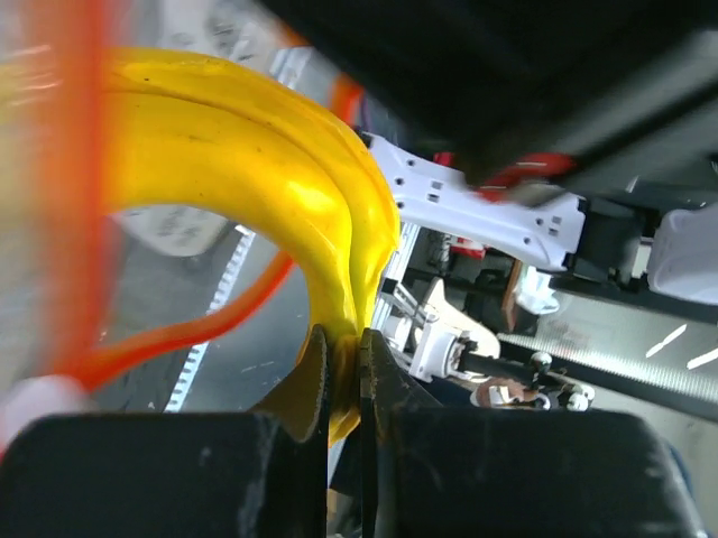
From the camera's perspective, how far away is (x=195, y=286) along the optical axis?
43.4 centimetres

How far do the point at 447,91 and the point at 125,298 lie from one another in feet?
1.163

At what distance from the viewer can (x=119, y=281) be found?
0.362 metres

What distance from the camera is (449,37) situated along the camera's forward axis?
0.280 ft

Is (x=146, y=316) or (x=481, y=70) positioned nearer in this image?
(x=481, y=70)

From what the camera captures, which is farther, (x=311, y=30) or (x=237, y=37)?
(x=237, y=37)

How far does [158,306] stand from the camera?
0.400m

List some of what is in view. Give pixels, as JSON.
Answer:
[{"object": "yellow banana", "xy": [258, 168]}]

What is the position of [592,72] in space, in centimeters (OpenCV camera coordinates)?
(3.9, -3.4, 7.3)

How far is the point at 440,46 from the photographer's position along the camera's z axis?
88mm

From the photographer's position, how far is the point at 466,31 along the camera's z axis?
8.1 cm

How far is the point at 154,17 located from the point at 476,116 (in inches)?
13.41

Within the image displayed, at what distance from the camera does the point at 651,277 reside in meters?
0.337

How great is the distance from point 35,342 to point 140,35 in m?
0.240

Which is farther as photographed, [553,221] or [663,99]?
[553,221]

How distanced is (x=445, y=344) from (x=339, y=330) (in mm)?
852

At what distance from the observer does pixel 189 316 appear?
0.433m

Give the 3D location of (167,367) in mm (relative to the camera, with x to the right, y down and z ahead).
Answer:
(-186, 93, 424)
